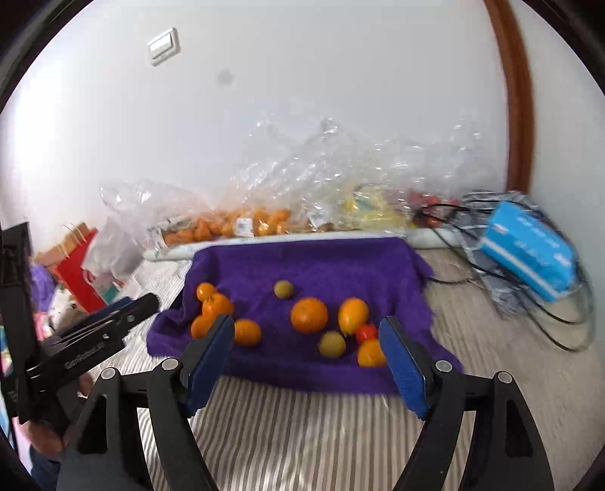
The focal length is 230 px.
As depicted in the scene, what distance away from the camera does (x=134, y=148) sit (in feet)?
1.522

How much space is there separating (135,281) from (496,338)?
0.677 m

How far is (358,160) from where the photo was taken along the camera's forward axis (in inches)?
15.15

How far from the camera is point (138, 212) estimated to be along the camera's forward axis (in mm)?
373

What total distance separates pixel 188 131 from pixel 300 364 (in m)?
0.538

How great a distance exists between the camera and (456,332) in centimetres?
22.1

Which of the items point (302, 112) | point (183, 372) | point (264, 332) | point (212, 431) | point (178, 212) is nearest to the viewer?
point (183, 372)

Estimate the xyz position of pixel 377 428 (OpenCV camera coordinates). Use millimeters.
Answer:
(64, 157, 164)

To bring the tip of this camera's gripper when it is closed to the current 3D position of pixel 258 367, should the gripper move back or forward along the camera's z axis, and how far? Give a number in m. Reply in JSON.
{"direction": "forward", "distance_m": 0.078}

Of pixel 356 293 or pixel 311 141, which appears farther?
pixel 311 141

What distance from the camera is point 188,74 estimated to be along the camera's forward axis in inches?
13.91

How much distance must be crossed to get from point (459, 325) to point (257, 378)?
23.8cm

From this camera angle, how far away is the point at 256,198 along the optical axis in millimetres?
458

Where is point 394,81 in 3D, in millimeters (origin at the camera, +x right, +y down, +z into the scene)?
(173, -350, 341)

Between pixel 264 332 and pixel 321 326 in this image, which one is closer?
pixel 321 326

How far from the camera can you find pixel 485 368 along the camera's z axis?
0.174 m

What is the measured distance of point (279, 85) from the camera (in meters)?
0.374

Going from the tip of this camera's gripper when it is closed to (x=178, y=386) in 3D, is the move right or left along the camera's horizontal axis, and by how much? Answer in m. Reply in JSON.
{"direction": "left", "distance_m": 0.045}

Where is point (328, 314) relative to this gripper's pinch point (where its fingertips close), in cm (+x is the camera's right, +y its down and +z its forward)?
(2.5, 3.4, 15.2)

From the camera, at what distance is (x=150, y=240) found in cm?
45.4

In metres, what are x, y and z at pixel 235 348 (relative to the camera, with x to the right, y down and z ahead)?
(-0.087, 0.112, 0.260)

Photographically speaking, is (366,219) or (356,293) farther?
(366,219)

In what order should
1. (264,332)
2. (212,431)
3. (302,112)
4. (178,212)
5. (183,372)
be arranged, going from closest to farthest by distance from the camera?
(183,372) → (212,431) → (264,332) → (302,112) → (178,212)

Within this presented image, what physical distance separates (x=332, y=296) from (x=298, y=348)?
8.5 centimetres

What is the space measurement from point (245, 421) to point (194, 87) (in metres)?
0.611

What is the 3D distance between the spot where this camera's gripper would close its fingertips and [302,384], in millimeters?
116

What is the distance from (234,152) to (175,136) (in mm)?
171
